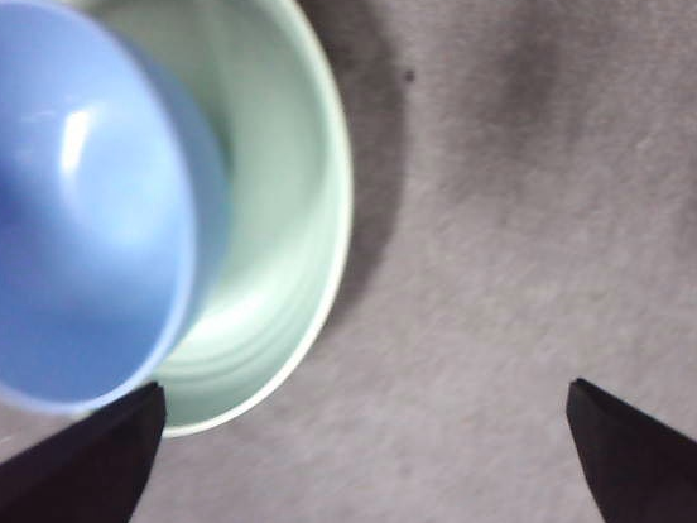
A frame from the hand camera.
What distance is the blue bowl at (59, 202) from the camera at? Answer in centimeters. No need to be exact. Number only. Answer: 24
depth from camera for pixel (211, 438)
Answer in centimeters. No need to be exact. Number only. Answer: 26
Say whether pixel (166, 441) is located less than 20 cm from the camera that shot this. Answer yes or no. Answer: no
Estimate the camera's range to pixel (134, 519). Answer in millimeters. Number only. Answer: 285
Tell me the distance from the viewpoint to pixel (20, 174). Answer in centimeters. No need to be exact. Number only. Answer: 24
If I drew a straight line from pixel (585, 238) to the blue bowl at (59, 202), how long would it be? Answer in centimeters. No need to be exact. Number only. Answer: 21
